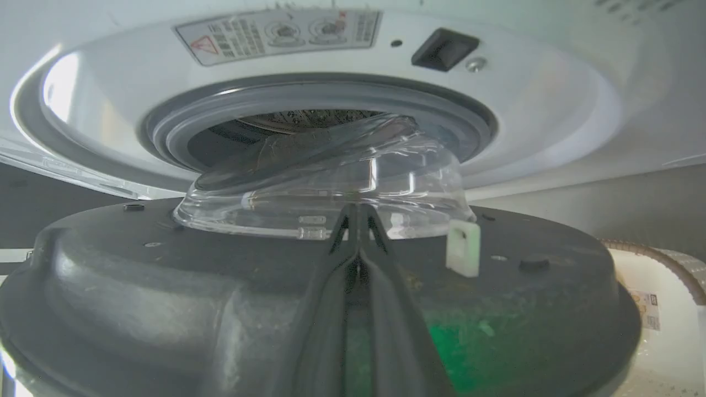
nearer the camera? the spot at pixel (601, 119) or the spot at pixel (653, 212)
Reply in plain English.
In the comparison between the spot at pixel (601, 119) and the spot at pixel (653, 212), the closer to the camera is the spot at pixel (601, 119).
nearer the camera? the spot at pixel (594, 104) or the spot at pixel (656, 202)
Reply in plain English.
In the comparison between the spot at pixel (594, 104) and the spot at pixel (656, 202), the closer to the camera is the spot at pixel (594, 104).
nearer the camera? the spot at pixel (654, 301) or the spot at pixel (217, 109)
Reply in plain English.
In the comparison between the spot at pixel (654, 301) and the spot at pixel (217, 109), the closer to the camera is the spot at pixel (217, 109).
